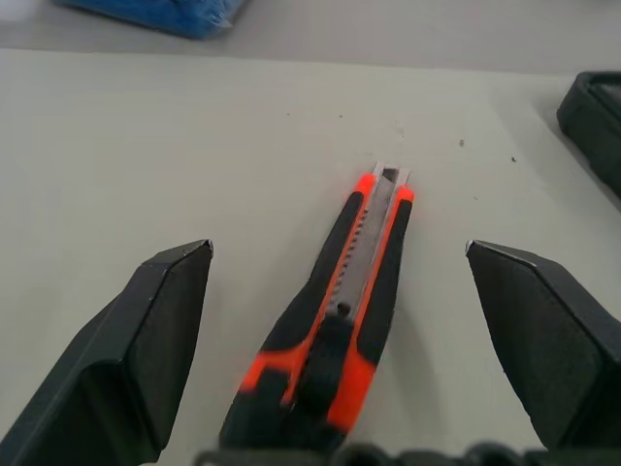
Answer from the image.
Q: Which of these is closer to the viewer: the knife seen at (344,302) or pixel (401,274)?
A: The knife seen at (344,302).
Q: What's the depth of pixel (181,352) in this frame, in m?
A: 0.077 m.
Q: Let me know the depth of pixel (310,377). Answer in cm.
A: 11.5 cm.
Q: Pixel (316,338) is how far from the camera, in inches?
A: 4.9 in.
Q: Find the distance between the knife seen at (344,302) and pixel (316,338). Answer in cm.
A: 1.7 cm.
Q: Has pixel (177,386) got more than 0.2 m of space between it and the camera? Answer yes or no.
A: No.
